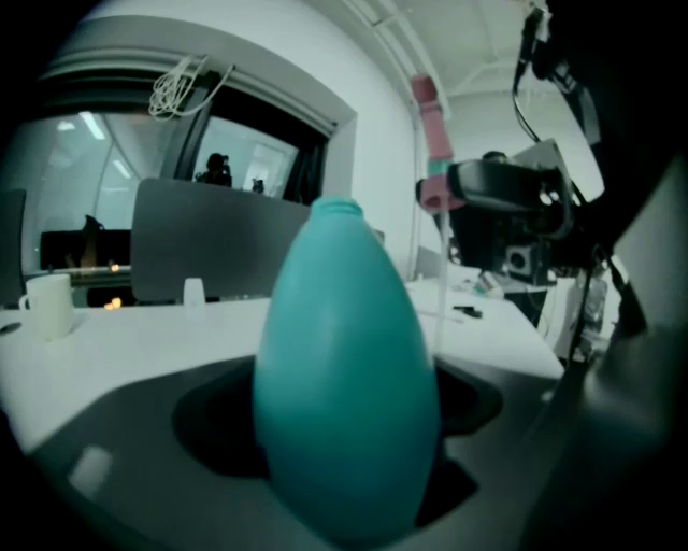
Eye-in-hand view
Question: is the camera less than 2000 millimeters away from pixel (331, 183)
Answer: yes

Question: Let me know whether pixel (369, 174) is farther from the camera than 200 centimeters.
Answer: no

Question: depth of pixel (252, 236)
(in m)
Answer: 0.329 meters

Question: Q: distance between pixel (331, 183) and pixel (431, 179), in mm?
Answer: 944 millimeters

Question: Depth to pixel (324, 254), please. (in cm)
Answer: 6.8 centimeters

